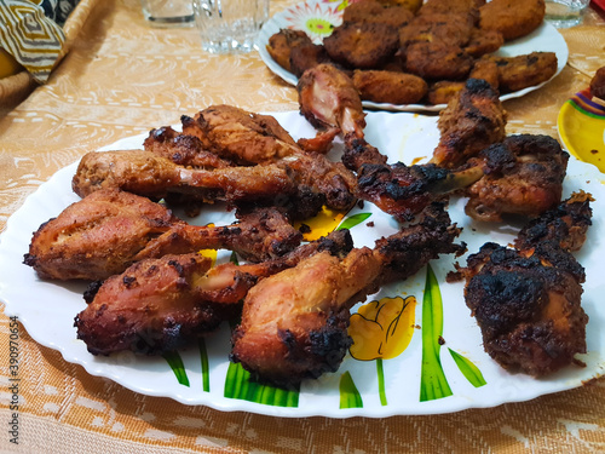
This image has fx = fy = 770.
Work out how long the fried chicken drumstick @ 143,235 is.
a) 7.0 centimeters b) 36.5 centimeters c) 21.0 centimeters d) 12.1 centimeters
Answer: d)
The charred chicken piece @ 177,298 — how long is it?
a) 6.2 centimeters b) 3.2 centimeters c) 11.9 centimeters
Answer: c)
